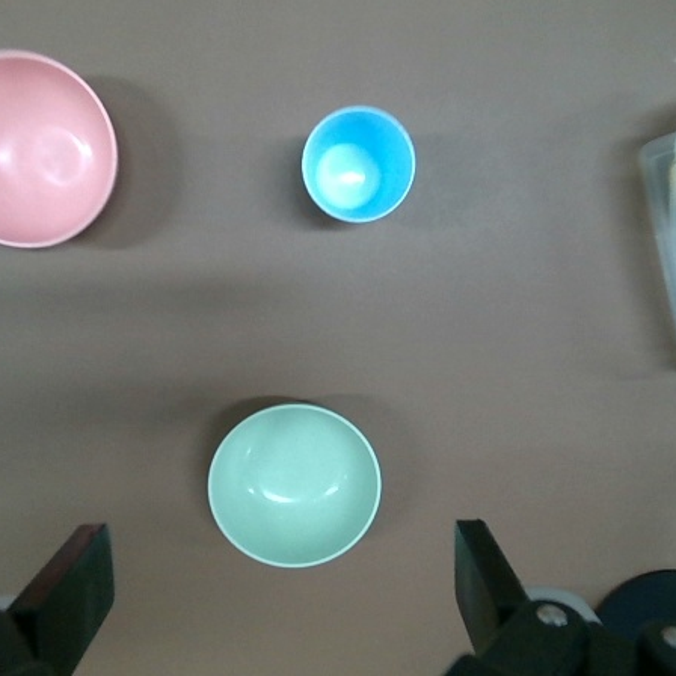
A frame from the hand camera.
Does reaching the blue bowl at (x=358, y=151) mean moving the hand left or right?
Right
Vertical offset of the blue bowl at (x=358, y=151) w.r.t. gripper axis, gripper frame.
Up by 154 millimeters
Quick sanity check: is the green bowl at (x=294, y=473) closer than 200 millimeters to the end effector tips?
No
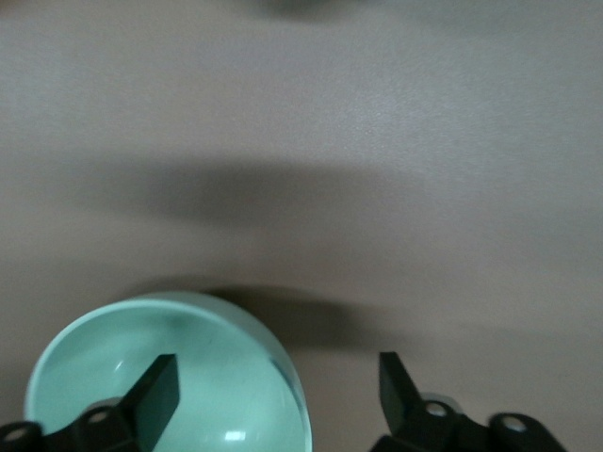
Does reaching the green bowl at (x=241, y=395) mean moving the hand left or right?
Left
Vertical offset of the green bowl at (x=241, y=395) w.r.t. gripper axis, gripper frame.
Down by 41 millimeters
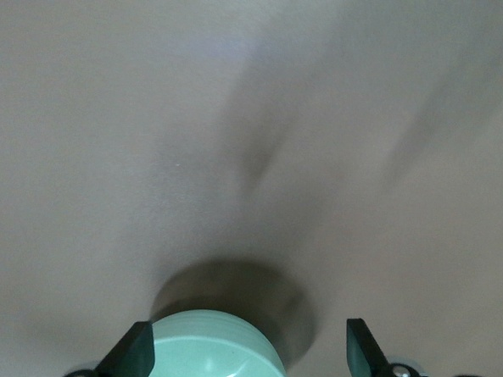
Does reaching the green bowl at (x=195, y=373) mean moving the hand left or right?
Left
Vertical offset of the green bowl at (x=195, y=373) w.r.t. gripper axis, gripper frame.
Down by 82 millimeters
